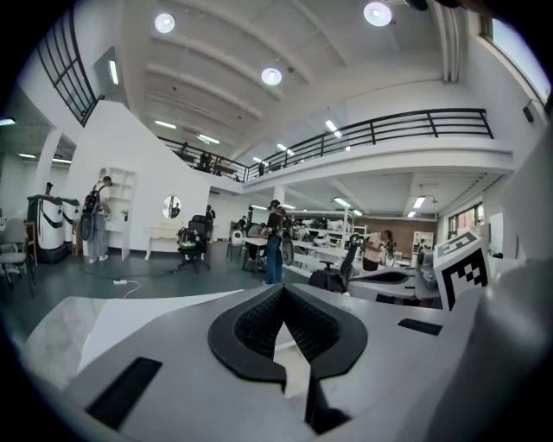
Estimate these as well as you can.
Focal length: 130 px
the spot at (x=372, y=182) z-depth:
10 feet
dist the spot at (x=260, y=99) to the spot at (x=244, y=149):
8 feet
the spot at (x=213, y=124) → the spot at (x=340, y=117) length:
20 feet
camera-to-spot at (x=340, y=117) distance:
15 feet
